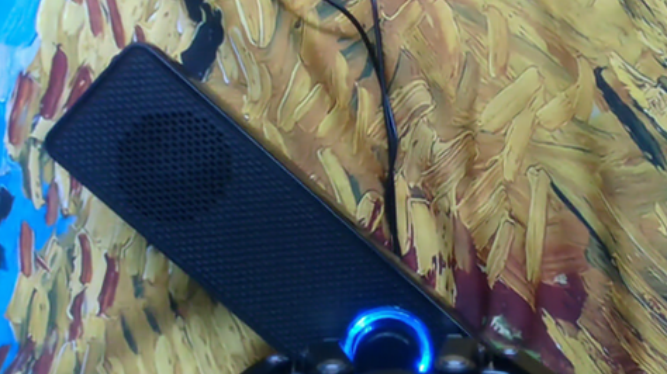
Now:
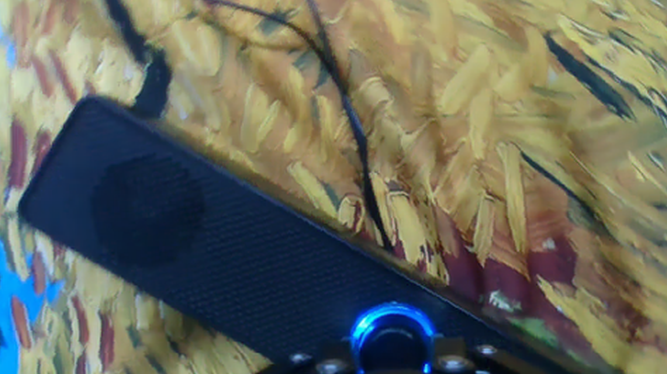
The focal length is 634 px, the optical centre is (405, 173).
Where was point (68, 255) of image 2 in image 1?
[84, 192]
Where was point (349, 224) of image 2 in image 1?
[366, 220]
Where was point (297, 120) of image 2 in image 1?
[335, 107]
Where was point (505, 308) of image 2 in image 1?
[505, 335]
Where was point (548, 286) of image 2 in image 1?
[551, 321]
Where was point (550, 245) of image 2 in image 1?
[562, 280]
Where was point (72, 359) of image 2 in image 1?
[68, 295]
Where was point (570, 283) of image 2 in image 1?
[574, 322]
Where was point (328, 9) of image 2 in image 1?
[388, 4]
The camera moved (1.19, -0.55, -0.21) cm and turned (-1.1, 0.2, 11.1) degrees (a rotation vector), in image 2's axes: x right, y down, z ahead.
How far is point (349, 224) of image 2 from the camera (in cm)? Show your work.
Match in image 1: (366, 220)
Lens distortion: small
Without the rotation = (366, 220) rotated by (1.1, -0.2, -11.1) degrees = (372, 215)
Shift in x = 372 - 349 = 23 px
Pixels from centre = 372 - 405 = -33 px
Depth = (focal length * move right - pixels from centre * move ahead) / shift = (634 * 1.19 - (-33) * (-0.21)) / 23 = (754.46 - 6.93) / 23 = 747.53 / 23 = 32.5 cm
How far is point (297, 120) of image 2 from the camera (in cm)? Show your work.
Match in image 1: (335, 107)
Lens distortion: small
Without the rotation = (335, 107) rotated by (1.1, -0.2, -11.1) degrees = (320, 110)
Shift in x = 320 - 297 = 23 px
Pixels from centre = 320 - 405 = -85 px
Depth = (focal length * move right - pixels from centre * move ahead) / shift = (634 * 1.19 - (-85) * (-0.21)) / 23 = (754.46 - 17.85) / 23 = 736.61 / 23 = 32.0 cm
